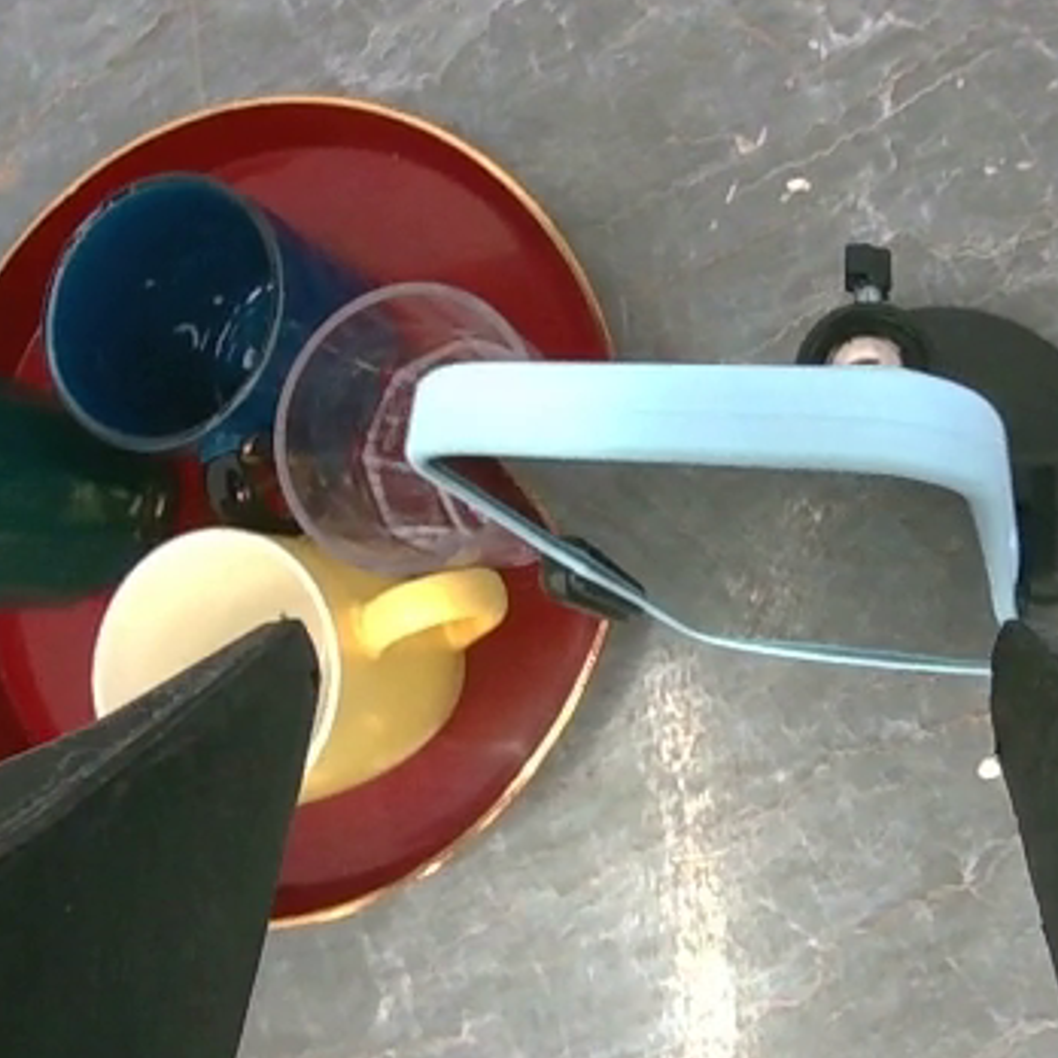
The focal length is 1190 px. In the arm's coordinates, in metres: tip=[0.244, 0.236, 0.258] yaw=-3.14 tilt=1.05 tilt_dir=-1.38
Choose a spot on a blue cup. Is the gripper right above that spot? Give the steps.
Blue cup: pixel (190, 296)
Spot straight below the gripper: (896, 668)
Offset right in the picture ≈ -0.241 m
Offset up in the picture ≈ 0.134 m
Picture right, in the arm's axes = (cos(yaw), sin(yaw)) = (cos(-3.14), sin(-3.14)) = (-1.000, -0.002)
Picture up, in the arm's axes = (-sin(yaw), cos(yaw)) = (0.002, -1.000)
Move = offset right · picture right + offset up · picture up = -0.241 · (-1.000, -0.002) + 0.134 · (0.002, -1.000) = (0.241, -0.134) m
Goal = tip + move = (0.244, 0.236) + (0.241, -0.134) = (0.485, 0.102) m
Length of the move = √(0.241² + (-0.134)²) = 0.276 m
Lined up (within 0.02 m)? 0.276 ≥ 0.02, so no
